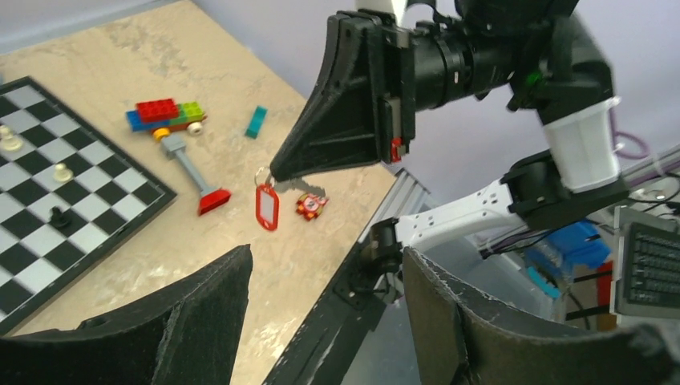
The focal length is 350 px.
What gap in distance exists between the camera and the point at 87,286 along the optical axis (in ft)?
1.628

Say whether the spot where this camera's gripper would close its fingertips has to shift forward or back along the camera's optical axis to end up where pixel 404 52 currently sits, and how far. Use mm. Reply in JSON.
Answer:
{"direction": "forward", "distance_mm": 65}

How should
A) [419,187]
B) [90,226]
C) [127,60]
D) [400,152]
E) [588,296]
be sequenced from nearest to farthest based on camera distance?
[400,152] → [90,226] → [127,60] → [419,187] → [588,296]

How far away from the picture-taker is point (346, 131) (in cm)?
25.2

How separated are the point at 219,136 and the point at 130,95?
0.597ft

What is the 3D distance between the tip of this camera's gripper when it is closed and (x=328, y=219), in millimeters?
598

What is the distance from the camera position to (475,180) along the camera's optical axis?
2.775 feet

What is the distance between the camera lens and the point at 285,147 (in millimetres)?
250

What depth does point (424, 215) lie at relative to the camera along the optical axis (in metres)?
0.592

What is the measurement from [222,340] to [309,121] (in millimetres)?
164

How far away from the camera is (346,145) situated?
258mm

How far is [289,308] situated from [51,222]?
38.4 centimetres

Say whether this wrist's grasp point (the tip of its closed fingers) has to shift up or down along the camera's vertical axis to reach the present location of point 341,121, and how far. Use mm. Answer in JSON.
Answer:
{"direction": "up", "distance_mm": 77}

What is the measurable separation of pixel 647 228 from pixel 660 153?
0.456 feet

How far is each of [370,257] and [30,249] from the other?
1.730 ft

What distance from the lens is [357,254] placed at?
727 mm

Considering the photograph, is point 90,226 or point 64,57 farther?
point 64,57

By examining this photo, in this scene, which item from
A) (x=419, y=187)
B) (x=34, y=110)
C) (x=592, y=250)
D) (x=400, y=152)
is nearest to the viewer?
(x=400, y=152)

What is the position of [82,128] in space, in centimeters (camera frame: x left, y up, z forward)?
(44.5, 11.3, 57.8)

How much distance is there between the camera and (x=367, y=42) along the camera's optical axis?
0.695 feet

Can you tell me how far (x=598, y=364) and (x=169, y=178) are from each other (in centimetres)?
68.6

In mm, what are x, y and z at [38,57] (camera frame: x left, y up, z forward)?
(561, 252, 622)

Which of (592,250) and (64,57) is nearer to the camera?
(64,57)

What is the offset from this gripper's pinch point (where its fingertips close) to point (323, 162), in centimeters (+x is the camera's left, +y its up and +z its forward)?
(0.8, 4.9, 11.1)

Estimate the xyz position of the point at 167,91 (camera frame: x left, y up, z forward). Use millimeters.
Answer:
(371, 215, 711)

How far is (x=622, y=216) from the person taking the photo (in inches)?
21.65

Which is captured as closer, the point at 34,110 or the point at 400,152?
the point at 400,152
